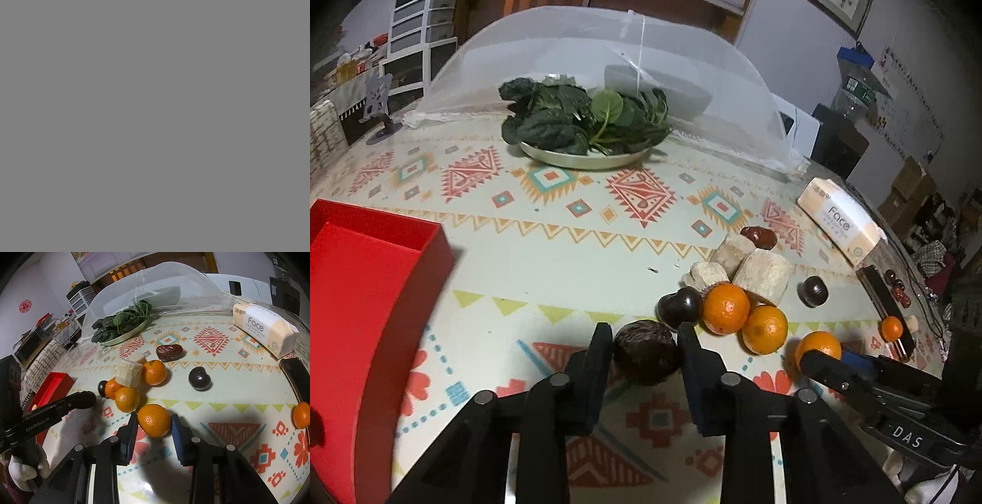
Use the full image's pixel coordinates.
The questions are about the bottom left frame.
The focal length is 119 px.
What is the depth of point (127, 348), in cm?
27.4
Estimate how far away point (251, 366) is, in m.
0.133
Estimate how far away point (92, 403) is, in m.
0.174
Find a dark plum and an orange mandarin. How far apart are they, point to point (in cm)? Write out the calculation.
Dark plum: at (199, 378), depth ≈ 13.0 cm
Orange mandarin: at (154, 419), depth ≈ 10.6 cm
Offset in the image plane ≈ 6.6 cm
Depth offset = 13.0 − 10.6 = 2.4 cm
Distance = √(offset in the image plane² + depth offset²) = √(6.6² + 2.4²) = 7.0 cm
